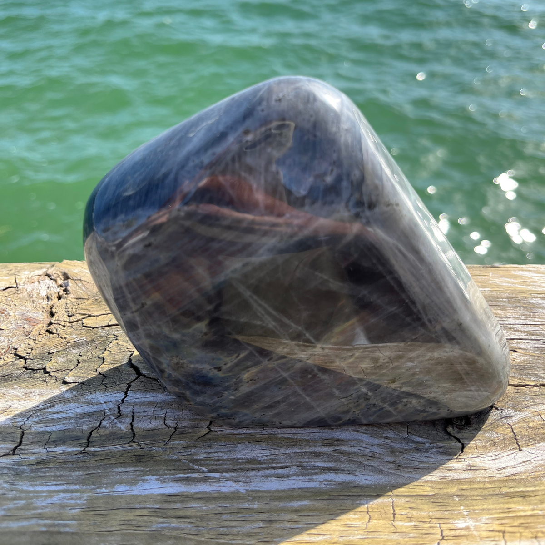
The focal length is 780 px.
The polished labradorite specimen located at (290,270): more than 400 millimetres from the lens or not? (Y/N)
N
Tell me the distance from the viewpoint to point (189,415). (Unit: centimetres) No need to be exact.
25 centimetres
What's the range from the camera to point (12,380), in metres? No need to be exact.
0.27 metres
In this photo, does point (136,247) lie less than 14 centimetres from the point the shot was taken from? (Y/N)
N
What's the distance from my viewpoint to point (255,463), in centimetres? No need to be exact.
23 centimetres
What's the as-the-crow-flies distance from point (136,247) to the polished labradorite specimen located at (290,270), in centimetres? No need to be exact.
4 centimetres
